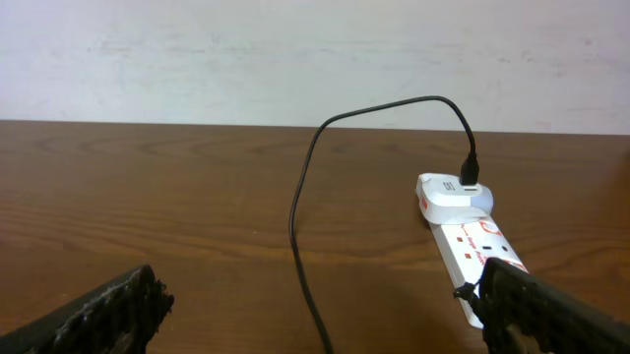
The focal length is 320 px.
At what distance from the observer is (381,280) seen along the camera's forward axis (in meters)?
0.300

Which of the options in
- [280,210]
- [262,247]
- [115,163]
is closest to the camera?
[262,247]

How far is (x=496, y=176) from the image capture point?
1.475 feet

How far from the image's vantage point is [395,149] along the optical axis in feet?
1.730

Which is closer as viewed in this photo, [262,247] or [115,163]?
[262,247]

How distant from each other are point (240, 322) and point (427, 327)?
0.507 feet

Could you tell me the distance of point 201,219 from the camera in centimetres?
38.7

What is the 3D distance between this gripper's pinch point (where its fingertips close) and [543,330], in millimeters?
57

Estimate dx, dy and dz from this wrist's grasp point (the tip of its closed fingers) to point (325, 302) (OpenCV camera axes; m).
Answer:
(0.012, 0.077, 0.187)

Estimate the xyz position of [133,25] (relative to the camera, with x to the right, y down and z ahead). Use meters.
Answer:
(-0.313, -0.264, 0.554)

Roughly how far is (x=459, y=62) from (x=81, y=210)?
62.2 cm

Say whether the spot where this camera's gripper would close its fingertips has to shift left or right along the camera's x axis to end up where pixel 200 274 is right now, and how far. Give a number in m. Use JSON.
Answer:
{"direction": "left", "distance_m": 0.109}

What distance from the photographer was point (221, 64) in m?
0.577

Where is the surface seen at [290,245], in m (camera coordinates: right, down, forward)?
(-0.023, 0.075, 0.344)

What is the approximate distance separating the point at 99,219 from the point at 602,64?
2.648 ft

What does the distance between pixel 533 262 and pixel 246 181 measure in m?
0.352

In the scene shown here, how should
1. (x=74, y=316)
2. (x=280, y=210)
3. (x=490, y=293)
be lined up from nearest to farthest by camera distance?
1. (x=74, y=316)
2. (x=490, y=293)
3. (x=280, y=210)

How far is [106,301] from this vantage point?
0.069 metres

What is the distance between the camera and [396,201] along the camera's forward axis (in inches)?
16.01

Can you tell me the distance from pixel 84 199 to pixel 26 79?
1.264 feet

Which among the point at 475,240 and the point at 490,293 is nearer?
the point at 490,293

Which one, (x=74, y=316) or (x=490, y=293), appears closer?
(x=74, y=316)

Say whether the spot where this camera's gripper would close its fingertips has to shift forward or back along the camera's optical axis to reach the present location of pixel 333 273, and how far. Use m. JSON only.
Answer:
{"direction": "forward", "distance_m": 0.214}

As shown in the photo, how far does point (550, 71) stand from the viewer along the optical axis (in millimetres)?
549

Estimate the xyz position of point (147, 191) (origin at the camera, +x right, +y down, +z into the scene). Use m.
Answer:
(-0.231, 0.022, 0.445)

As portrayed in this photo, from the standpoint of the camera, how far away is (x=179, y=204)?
0.415m

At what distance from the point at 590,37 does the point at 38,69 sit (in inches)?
38.91
